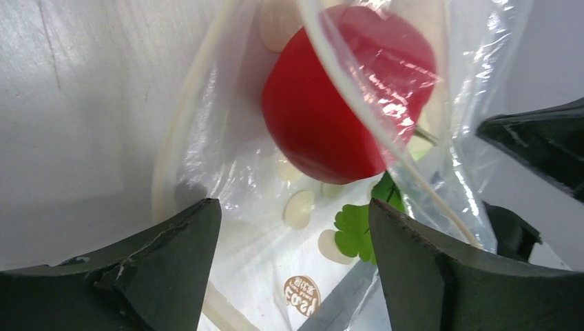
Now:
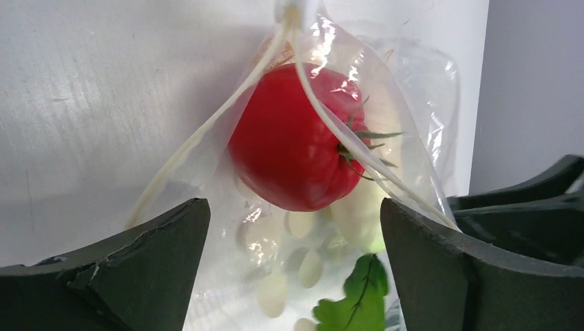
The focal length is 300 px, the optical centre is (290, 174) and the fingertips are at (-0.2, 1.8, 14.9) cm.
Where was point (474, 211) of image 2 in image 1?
[514, 119]
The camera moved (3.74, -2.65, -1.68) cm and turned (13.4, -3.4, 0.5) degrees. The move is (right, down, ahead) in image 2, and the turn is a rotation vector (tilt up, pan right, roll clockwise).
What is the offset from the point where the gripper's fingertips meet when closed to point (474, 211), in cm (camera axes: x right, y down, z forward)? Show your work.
In image 1: (514, 119)
Lens distortion: small
Corrected for the turn = (514, 119) rotated by (-13.4, 3.4, -0.5) degrees = (539, 187)
Shift in x = 539 − 474 = 65 px
Pixels from centre = 539 − 290 = 249 px
Depth = (focal length × move right − pixels from centre × move ahead) / shift = (300 × 3.74 − 249 × (-1.68)) / 65 = (1122 − (-418.32)) / 65 = 1540.32 / 65 = 23.7 cm
Right of the camera ≈ 14.9 cm
Down from the camera ≈ 2.9 cm
Offset = (right, down, depth) − fingertips = (14.9, 2.9, 23.7) − (-0.2, 1.8, 14.9) = (15.1, 1.1, 8.8) cm
Between the fingers? no
